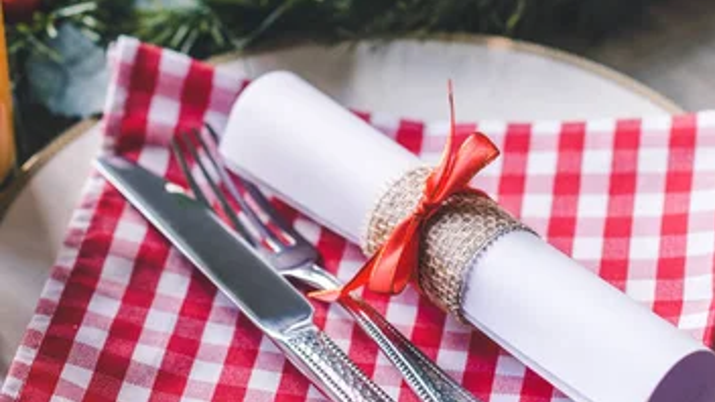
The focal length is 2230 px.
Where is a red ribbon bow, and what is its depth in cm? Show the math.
Pixel: (407, 232)
Opposite edges: (330, 301), (480, 132)
Span in the image = √((480 - 330)² + (301 - 132)²) = 226 px
Real span ≈ 7.7 cm
Depth = focal length × real span / span in the image = 2230 × 7.7 / 226 = 76.0 cm
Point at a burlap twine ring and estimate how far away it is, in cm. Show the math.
Pixel: (441, 234)
Opposite edges: (380, 197), (478, 258)
Span in the image = √((478 - 380)² + (258 - 197)²) = 115 px
Real span ≈ 3.9 cm
Depth = focal length × real span / span in the image = 2230 × 3.9 / 115 = 75.6 cm
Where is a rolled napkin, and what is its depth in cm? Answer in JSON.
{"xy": [480, 262], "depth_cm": 74.6}
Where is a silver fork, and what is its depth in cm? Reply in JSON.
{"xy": [311, 273], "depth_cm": 78.3}
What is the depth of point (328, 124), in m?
0.812
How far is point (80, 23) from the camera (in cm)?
94.2
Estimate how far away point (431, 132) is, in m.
0.851
